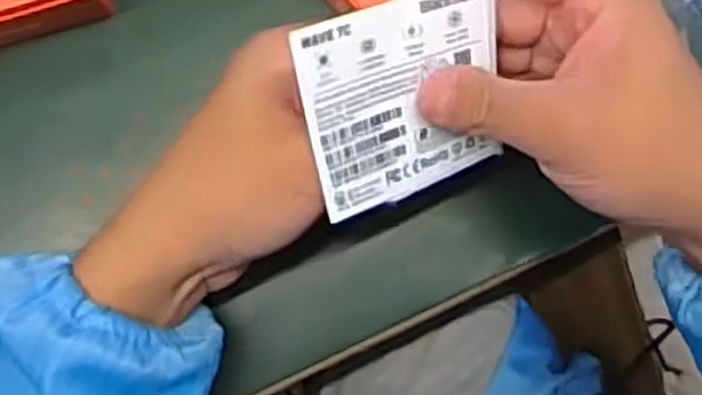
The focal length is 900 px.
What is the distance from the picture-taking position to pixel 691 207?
318 mm

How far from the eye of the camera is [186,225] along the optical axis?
0.323 metres

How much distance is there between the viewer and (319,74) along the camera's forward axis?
30.0 centimetres

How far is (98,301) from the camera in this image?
321 millimetres

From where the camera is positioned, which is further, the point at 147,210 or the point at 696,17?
the point at 696,17

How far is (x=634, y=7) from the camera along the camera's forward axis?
1.012 ft

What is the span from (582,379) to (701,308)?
11.97 inches

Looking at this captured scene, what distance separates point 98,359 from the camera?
0.310 meters

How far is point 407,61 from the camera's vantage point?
1.041 feet

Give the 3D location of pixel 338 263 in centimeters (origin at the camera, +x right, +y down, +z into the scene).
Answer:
(-0.5, 3.1, 42.8)

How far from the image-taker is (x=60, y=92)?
1.316 feet

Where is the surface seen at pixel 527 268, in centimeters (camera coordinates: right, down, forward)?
(8.4, 3.4, 42.7)

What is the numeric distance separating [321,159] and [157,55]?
132 millimetres

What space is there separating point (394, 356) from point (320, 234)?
24.5 centimetres

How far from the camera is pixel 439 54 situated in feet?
1.060

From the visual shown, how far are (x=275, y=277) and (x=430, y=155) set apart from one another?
0.405 ft

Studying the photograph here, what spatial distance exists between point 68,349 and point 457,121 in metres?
0.155

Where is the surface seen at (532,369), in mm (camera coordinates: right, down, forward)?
(127, 119, 626)

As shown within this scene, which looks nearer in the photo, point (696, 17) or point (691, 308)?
point (691, 308)

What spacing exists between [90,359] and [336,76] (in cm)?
12.8
